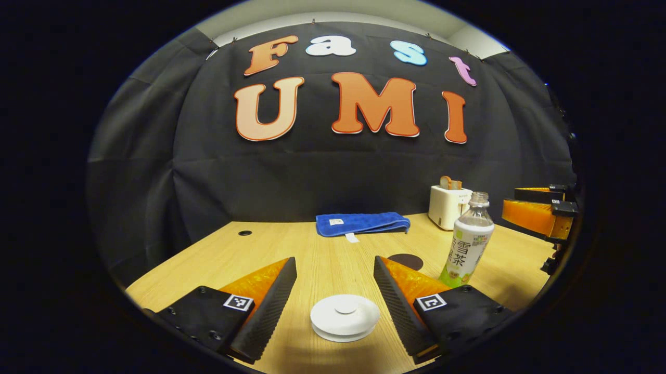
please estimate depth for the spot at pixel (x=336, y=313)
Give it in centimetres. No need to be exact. Around 16 centimetres.
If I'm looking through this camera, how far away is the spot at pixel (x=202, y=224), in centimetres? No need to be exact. Close to 61 centimetres.
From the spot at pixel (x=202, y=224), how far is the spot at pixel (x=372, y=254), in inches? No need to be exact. Around 30 inches, point to point.
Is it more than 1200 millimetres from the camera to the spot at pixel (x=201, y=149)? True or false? false
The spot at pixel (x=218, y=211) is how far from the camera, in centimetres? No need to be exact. Estimated at 66 centimetres.
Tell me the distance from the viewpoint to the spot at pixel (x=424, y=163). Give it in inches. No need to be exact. Looks like 23 inches.
